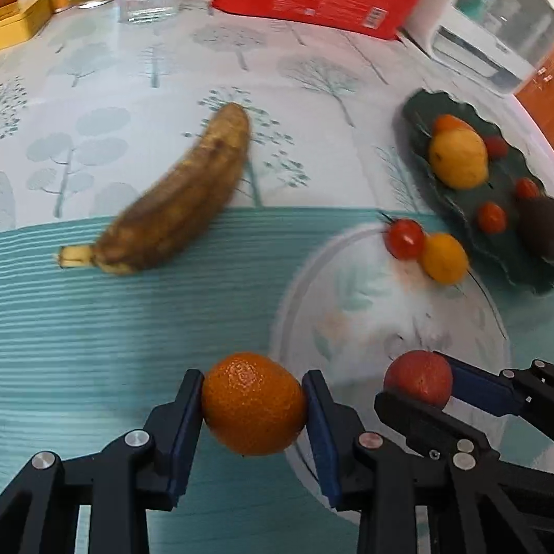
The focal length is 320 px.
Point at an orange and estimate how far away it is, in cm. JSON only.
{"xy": [254, 410], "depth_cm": 9.8}
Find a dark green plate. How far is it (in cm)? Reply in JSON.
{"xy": [427, 110], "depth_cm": 24.6}
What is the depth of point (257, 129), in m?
0.22
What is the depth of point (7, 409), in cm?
13.1
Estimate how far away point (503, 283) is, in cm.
21.7
